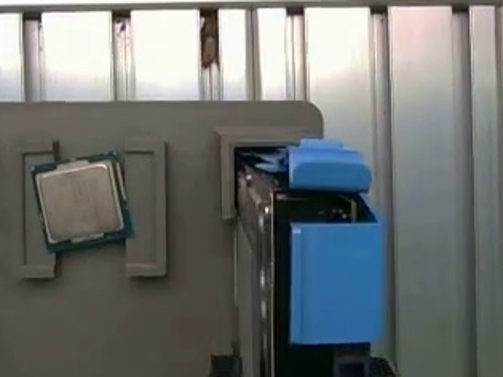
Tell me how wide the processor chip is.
roughly 3.6 centimetres

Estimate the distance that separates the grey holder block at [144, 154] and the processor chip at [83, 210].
~3.5 centimetres

